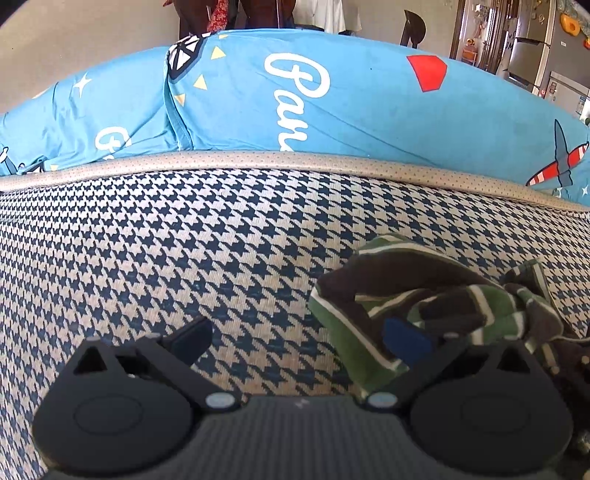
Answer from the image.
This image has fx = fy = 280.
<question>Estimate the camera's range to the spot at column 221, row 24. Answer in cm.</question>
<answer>94.8 centimeters.</answer>
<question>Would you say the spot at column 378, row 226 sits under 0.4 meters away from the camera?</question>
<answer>Yes.</answer>
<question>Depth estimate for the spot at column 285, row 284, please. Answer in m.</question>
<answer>0.226 meters.</answer>
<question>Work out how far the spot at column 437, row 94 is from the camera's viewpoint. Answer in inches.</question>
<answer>11.2 inches.</answer>
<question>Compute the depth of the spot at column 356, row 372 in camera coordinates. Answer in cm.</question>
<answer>17.1 centimeters.</answer>
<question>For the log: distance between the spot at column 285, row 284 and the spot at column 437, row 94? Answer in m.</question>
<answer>0.310 meters.</answer>
